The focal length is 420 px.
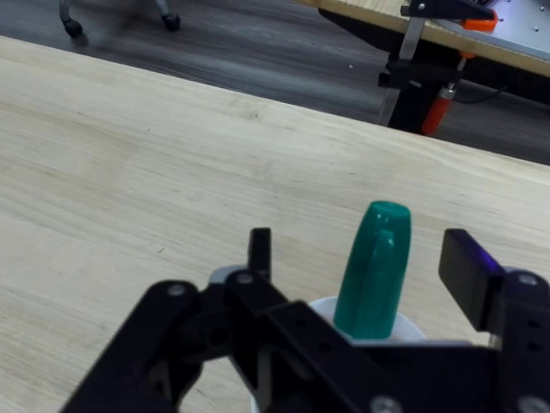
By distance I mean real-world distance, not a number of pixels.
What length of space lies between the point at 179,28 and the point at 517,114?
1.275 m

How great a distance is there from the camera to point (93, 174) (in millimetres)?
303

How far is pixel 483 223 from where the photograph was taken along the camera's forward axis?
0.275 meters

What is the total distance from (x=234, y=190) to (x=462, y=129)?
1299 mm

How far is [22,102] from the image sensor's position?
33.8 centimetres

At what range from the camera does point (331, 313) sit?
0.541 feet

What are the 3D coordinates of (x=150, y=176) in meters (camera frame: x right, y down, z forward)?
(-0.088, -0.021, 0.301)

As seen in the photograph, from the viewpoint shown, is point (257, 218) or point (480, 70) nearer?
point (257, 218)

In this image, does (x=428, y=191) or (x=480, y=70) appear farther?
(x=480, y=70)

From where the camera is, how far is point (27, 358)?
0.241 meters

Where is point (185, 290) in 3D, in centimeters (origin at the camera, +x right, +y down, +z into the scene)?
(-2.4, 2.2, 11.3)

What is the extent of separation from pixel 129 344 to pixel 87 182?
0.234 meters

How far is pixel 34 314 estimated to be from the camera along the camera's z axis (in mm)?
253

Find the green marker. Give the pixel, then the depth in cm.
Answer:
(374, 275), 14.0 cm

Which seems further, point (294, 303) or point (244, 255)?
point (244, 255)

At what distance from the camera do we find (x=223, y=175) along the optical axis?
11.78 inches

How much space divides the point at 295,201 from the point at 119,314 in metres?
0.132

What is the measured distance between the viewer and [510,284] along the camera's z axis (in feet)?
0.388
